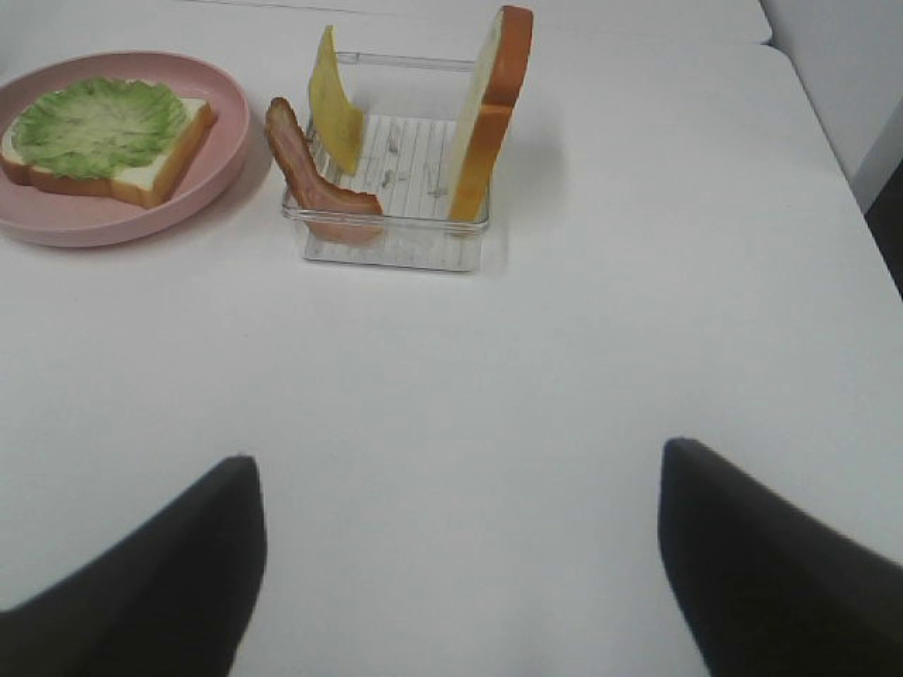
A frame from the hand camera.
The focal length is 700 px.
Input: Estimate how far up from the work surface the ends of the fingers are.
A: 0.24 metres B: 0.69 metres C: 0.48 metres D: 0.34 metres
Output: A: 0.24 metres
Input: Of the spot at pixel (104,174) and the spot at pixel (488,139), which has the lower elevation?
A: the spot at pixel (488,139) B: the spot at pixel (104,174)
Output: B: the spot at pixel (104,174)
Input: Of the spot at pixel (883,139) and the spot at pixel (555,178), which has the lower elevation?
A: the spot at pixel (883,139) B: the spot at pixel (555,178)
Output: B: the spot at pixel (555,178)
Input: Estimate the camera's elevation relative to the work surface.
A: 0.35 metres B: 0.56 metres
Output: A: 0.35 metres
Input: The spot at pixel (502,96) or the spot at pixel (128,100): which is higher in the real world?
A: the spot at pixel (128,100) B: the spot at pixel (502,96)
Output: B: the spot at pixel (502,96)
